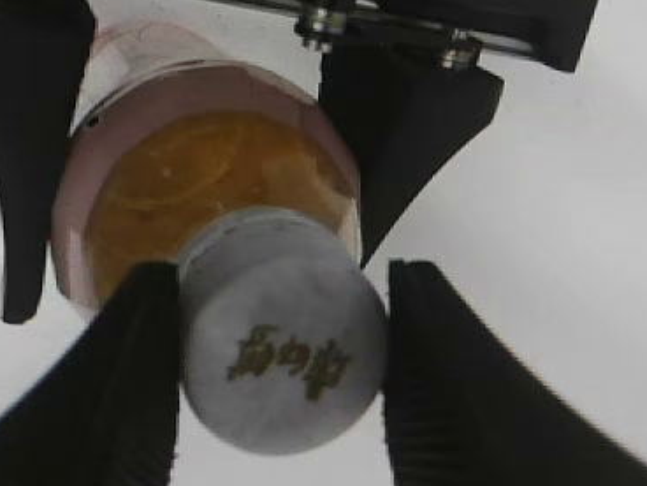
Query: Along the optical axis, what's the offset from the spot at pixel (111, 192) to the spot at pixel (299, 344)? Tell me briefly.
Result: Looks like -3.3 cm.
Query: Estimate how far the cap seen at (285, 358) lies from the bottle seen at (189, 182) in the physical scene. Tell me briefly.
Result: About 4.4 cm, straight-line.
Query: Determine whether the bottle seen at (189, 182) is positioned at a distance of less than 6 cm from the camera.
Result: no
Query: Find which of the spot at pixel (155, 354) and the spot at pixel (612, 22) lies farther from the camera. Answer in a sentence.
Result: The spot at pixel (612, 22) is farther.
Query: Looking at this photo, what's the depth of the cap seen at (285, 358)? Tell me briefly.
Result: Depth: 11.4 cm.
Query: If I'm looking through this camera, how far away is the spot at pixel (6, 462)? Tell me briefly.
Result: Estimated at 7.5 cm.
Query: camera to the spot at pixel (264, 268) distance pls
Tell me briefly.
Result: Around 11.2 cm.
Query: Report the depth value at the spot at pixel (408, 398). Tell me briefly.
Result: 10.5 cm or so.
